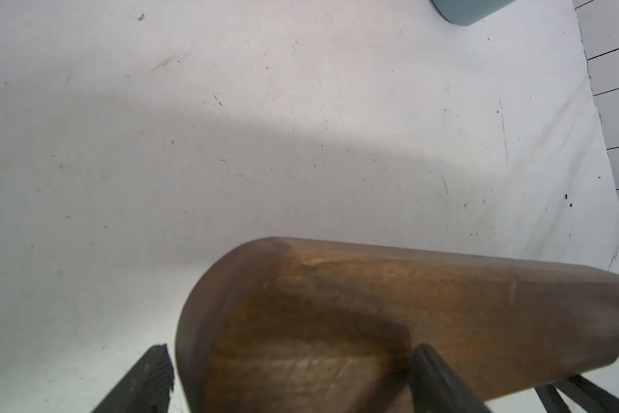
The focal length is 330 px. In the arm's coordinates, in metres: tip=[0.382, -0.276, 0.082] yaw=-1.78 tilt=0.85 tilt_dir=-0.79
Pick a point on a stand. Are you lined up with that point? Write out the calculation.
Stand: at (356, 324)
Going straight down, the gripper lands at: (284, 359)
Error right in the image ≈ 0.008 m
Error up in the image ≈ 0.012 m
Image right, in the arm's axes = (cos(yaw), sin(yaw)) = (cos(-1.78), sin(-1.78)) = (-0.208, -0.978)
Image up, in the arm's axes = (-sin(yaw), cos(yaw)) = (0.978, -0.208)
Move = error right * image right + error up * image up = 0.008 * (-0.208, -0.978) + 0.012 * (0.978, -0.208) = (0.010, -0.010) m
New position = tip + move = (0.382, -0.276) + (0.010, -0.010) = (0.392, -0.286) m
Distance to move = sqrt(0.010^2 + (-0.010)^2) = 0.014 m
Lined up (within 0.02 m)? 0.014 < 0.02, so yes
